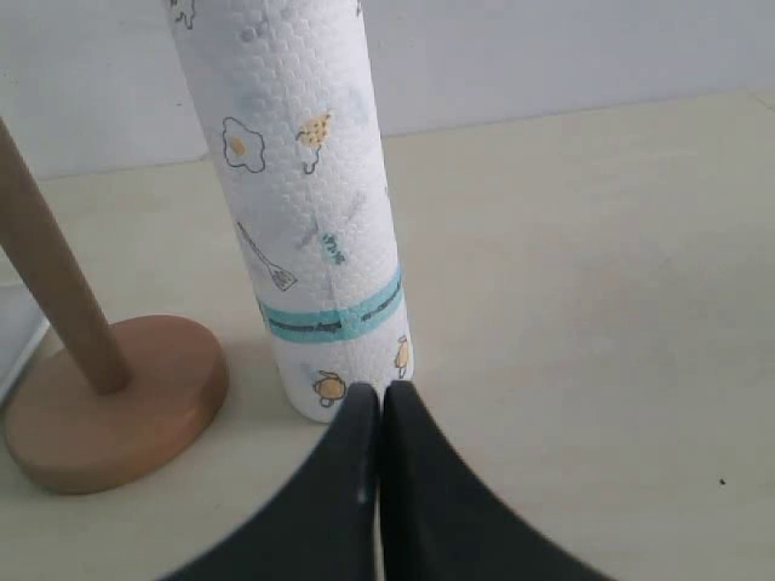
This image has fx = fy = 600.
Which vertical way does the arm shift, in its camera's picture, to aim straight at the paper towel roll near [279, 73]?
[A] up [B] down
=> [A] up
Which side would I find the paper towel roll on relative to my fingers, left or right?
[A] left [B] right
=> [A] left
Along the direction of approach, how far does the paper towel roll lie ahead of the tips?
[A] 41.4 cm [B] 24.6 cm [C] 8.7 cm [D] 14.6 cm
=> [D] 14.6 cm
